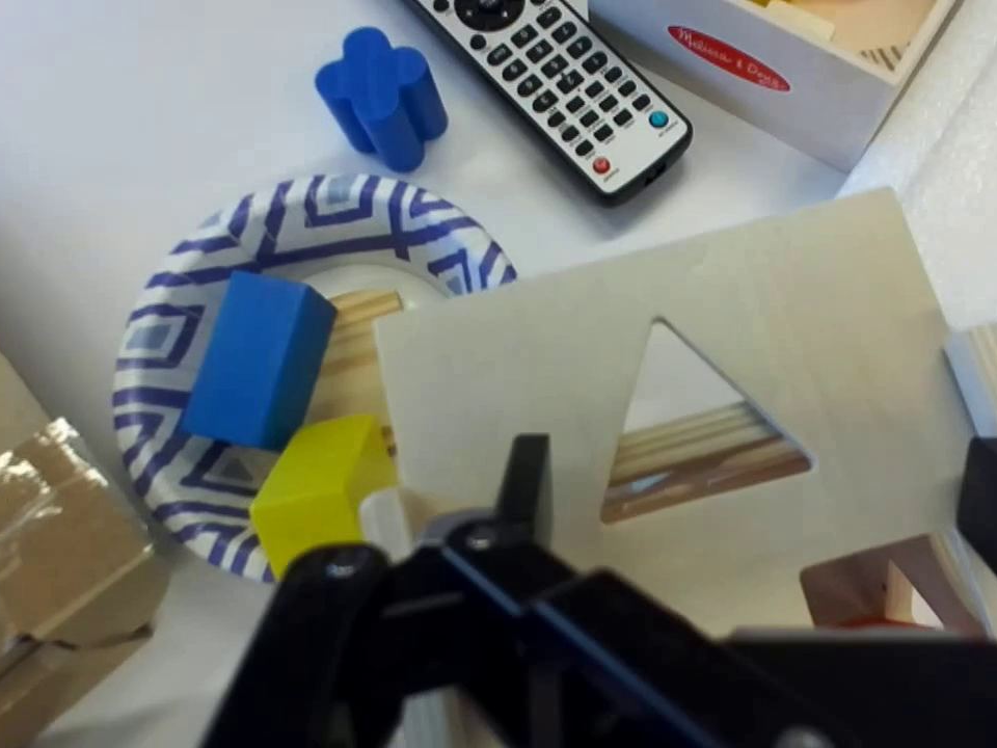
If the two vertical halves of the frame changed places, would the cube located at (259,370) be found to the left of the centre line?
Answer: no
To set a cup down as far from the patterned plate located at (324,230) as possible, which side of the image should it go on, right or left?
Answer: right
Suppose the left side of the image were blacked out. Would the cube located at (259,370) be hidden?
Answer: yes
